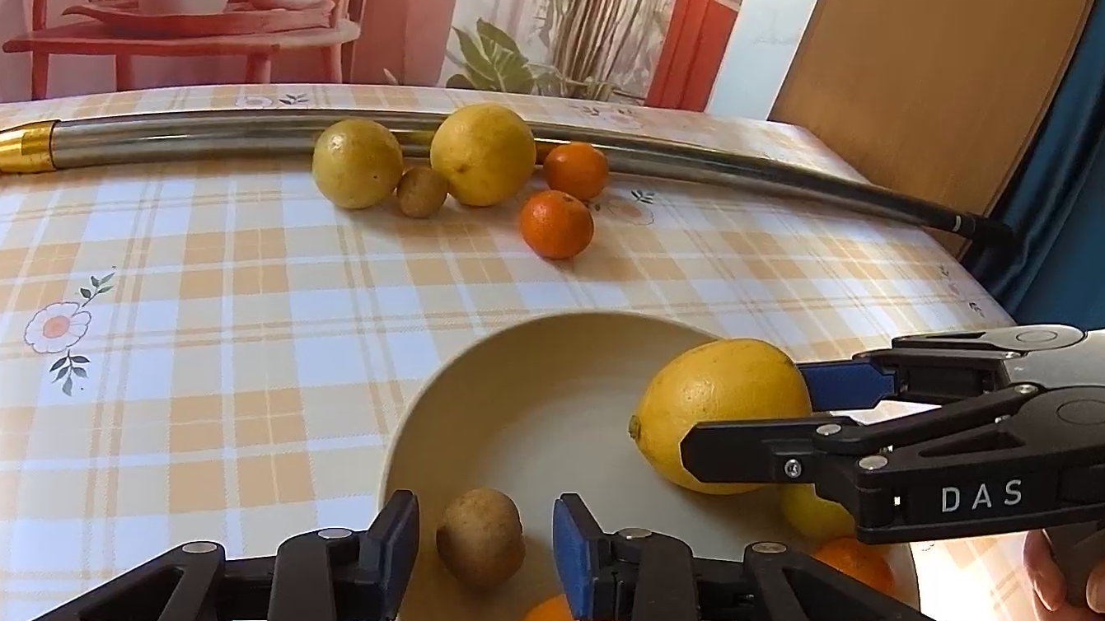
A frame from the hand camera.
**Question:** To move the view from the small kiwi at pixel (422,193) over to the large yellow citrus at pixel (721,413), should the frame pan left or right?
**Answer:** right

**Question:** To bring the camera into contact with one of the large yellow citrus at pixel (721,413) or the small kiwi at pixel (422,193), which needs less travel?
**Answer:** the large yellow citrus

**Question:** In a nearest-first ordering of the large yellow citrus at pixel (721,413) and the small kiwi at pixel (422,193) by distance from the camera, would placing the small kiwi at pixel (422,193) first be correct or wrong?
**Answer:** wrong

